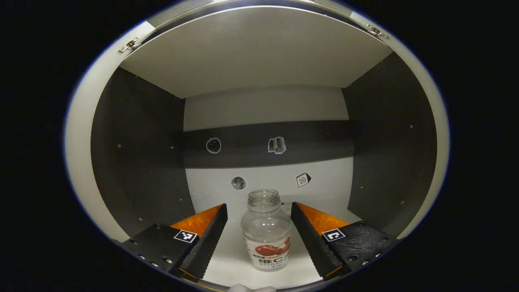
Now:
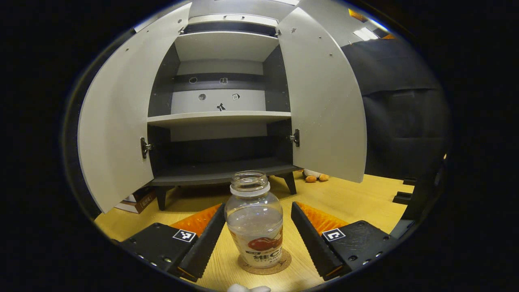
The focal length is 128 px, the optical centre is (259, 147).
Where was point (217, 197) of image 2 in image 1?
hidden
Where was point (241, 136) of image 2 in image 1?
hidden
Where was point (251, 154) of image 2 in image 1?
hidden
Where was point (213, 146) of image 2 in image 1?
hidden
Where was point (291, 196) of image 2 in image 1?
hidden
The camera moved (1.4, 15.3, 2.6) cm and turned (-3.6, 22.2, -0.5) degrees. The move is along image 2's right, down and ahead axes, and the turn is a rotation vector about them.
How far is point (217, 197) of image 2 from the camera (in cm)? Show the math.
Match in image 1: hidden, so can't triangulate
Estimated depth ~ 42.7 cm
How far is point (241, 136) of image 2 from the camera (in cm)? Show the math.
Match in image 1: hidden, so can't triangulate
Estimated depth ~ 54.8 cm
